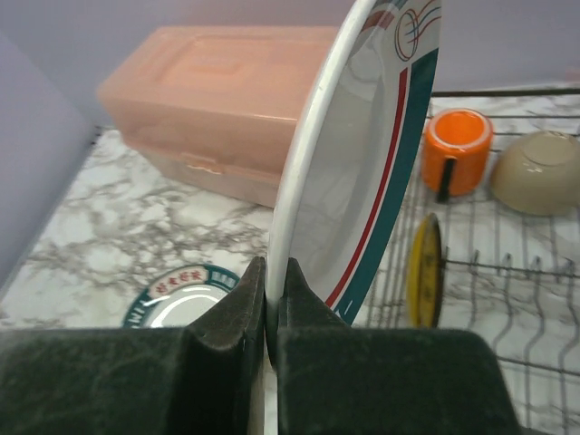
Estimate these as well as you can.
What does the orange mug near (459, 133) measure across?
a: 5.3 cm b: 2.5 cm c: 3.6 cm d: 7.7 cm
d

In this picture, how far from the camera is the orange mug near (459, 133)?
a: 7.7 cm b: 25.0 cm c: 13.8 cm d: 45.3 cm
d

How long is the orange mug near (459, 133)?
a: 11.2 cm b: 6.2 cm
a

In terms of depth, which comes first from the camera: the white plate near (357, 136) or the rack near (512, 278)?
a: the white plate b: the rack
a

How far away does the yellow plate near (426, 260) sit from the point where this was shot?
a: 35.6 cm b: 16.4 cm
a

